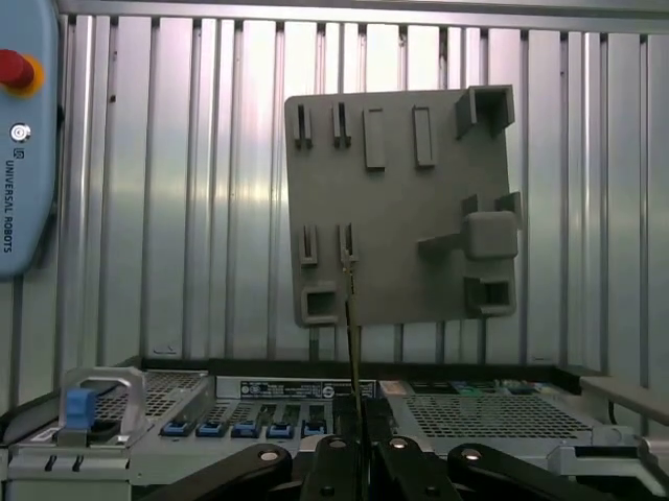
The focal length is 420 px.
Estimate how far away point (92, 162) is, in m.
0.39
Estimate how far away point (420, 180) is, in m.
0.39
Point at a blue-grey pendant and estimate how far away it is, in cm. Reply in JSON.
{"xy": [26, 137], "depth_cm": 35.3}
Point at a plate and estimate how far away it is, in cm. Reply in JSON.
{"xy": [397, 209], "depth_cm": 38.4}
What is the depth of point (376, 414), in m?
0.14
